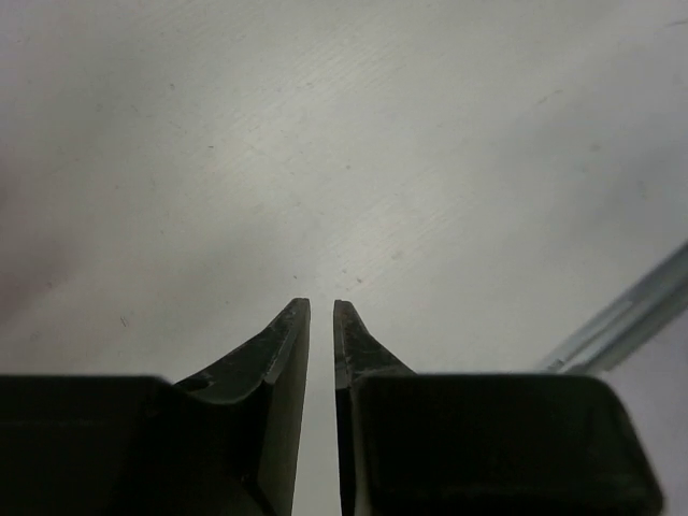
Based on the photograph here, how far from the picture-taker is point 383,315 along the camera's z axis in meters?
0.281

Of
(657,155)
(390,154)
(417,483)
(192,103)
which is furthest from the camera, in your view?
(657,155)

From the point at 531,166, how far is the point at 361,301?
0.149 metres

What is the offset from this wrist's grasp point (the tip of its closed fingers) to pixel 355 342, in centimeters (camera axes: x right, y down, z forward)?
(1.0, 0.2, -4.9)

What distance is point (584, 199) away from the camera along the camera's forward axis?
298 millimetres

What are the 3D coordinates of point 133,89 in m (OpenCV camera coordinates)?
(-0.113, -0.096, 0.234)

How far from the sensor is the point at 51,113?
227 mm

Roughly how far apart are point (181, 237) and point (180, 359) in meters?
0.076

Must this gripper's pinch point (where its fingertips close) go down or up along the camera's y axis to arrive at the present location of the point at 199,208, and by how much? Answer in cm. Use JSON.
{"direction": "up", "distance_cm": 4.9}

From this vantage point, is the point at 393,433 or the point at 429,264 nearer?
the point at 393,433

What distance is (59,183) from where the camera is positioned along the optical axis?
0.763 ft

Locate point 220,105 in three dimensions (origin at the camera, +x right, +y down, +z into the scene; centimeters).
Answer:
(-6.7, -9.1, 24.4)

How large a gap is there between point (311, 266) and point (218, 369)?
183 millimetres

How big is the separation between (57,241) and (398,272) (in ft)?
0.670

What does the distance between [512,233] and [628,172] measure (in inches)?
3.98

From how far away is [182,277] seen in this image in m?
0.253

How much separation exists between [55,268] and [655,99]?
411mm

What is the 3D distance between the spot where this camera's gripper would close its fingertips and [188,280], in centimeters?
13.3

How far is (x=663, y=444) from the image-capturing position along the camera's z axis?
0.342 meters

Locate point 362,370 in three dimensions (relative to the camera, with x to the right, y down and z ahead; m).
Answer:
(0.005, 0.021, 0.084)

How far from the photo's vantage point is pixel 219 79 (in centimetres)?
24.2

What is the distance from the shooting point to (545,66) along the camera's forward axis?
0.279 metres

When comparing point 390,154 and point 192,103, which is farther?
point 390,154

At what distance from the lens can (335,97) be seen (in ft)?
0.839

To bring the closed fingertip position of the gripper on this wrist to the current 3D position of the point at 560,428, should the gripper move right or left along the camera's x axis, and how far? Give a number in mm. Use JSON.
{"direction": "right", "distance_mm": 22}

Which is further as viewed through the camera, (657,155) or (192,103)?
(657,155)

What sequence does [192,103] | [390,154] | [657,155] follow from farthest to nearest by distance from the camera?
[657,155] → [390,154] → [192,103]
